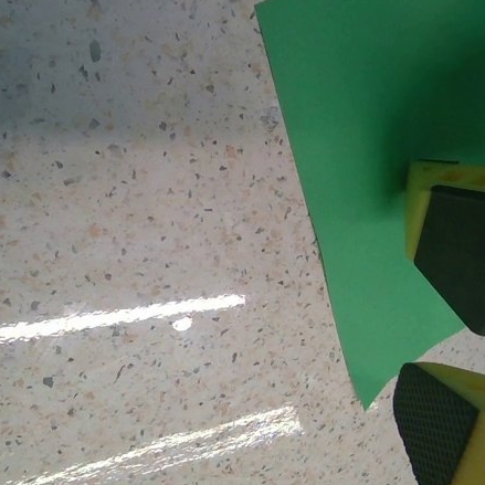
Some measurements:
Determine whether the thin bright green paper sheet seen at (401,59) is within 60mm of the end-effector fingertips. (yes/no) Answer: No.
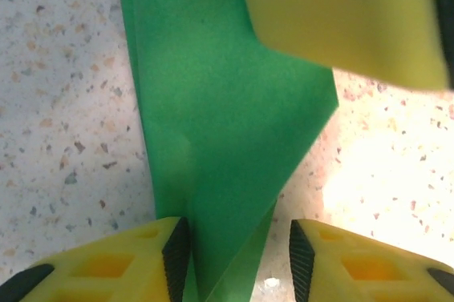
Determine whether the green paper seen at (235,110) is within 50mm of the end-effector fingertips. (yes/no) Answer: Yes.
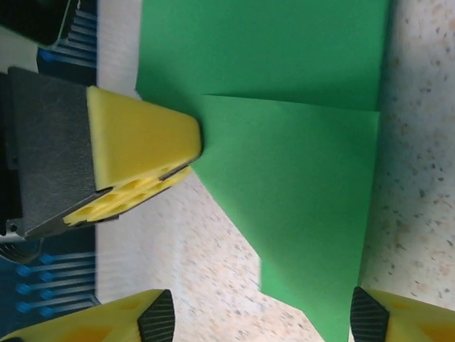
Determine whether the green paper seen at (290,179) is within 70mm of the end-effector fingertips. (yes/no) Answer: Yes.
